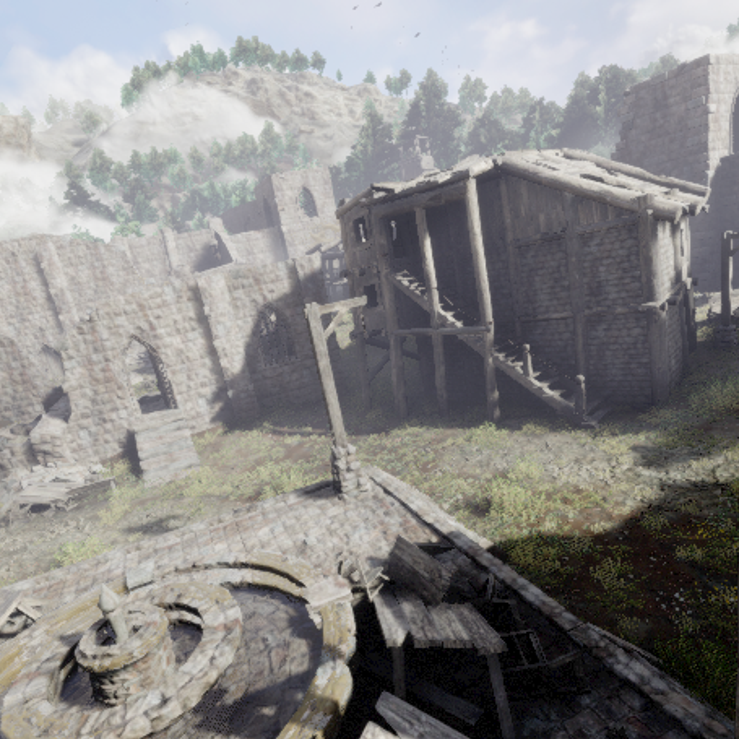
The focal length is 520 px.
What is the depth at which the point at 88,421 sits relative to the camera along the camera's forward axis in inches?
964

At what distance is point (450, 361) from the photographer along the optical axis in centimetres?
2425

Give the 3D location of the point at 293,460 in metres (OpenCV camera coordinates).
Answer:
(-3.37, 4.05, 22.31)

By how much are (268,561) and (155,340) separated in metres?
19.1

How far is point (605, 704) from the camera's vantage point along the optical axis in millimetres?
5875

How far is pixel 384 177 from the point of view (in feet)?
264

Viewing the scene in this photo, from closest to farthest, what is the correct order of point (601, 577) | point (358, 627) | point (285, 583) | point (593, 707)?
point (593, 707) < point (358, 627) < point (285, 583) < point (601, 577)

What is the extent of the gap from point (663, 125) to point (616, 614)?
28.2 metres

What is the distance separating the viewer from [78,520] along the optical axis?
18678 millimetres

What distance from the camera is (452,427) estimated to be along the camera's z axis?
21.1 m

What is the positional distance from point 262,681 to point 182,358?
21.5 meters

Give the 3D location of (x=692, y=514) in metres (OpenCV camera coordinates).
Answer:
(7.50, 3.41, 12.05)

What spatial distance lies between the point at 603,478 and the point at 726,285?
11679mm

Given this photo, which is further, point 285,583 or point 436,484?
point 436,484

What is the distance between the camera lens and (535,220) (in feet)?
66.6

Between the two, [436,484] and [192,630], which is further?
[436,484]

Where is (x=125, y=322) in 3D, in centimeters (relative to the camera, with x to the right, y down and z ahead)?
(-1163, -213, 2474)

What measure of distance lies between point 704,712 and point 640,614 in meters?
4.00

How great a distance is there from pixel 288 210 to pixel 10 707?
162ft

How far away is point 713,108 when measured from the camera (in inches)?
1076

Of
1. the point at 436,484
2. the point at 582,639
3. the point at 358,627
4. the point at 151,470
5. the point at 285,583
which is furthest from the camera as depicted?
the point at 151,470

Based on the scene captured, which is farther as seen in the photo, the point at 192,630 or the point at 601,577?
the point at 601,577

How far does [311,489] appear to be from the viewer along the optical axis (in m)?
13.5
